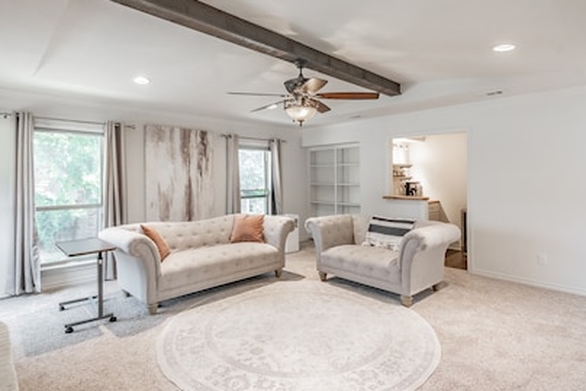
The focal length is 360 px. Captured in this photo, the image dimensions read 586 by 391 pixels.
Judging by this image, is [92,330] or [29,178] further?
[29,178]

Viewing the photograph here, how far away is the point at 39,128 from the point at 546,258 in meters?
6.24

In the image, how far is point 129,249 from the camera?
3.46 m

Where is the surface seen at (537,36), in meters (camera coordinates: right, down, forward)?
(1.86, -1.22, 2.68)

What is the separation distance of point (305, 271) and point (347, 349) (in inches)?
89.4

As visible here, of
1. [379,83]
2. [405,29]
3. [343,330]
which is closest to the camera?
[405,29]

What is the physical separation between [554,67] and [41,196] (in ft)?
19.1

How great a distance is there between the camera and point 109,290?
4342 mm

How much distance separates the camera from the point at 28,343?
2973 mm

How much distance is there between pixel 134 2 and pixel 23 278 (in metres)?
3.72

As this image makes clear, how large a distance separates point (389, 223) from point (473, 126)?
5.80 ft

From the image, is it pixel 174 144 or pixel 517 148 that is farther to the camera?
pixel 174 144

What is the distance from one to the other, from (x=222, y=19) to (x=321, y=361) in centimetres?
252

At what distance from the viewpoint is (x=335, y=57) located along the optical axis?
333 cm

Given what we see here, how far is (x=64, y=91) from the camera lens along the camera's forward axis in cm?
417

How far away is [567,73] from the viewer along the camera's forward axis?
11.5ft

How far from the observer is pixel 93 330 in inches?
127

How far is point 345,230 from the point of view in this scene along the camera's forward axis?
4.95 m

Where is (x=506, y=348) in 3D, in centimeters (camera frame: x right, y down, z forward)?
(168, 120, 283)

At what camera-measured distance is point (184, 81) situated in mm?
3861

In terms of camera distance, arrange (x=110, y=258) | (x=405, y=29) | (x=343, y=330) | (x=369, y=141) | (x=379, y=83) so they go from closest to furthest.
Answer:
1. (x=405, y=29)
2. (x=343, y=330)
3. (x=379, y=83)
4. (x=110, y=258)
5. (x=369, y=141)

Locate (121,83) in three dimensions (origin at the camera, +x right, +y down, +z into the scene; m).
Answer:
(-1.87, -1.23, 3.83)

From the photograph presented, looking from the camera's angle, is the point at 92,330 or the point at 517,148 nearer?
the point at 92,330
